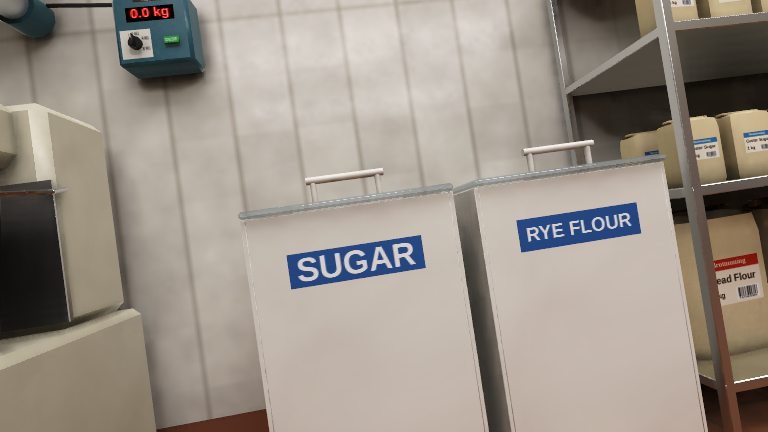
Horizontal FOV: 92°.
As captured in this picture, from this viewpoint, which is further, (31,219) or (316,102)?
(316,102)

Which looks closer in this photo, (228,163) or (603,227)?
(603,227)

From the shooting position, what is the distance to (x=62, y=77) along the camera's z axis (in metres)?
1.19

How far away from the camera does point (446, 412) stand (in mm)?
661

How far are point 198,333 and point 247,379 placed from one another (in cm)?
21.8

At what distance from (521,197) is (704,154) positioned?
0.64 meters

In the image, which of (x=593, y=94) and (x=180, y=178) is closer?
(x=180, y=178)

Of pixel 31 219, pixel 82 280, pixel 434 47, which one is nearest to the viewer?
pixel 31 219

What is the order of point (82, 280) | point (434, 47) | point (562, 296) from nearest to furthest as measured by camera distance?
point (562, 296)
point (82, 280)
point (434, 47)

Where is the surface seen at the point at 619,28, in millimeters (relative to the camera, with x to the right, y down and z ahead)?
(868, -691, 1368)

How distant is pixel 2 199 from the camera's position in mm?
873

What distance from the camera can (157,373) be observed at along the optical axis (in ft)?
3.89

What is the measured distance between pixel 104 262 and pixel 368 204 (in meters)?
0.86

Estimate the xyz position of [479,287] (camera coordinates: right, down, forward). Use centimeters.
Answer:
(18.8, 14.1, 73.0)

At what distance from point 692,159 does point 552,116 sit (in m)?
0.52

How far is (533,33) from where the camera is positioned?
52.66 inches

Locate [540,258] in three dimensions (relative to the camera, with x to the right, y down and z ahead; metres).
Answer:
(0.290, 0.079, 0.687)

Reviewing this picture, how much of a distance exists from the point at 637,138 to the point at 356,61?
0.91 meters

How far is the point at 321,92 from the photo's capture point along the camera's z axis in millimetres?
1263

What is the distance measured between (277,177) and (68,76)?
73.4 cm

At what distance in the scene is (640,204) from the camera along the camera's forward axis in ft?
2.32

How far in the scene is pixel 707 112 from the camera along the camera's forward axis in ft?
4.55

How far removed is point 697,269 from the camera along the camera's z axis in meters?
0.90
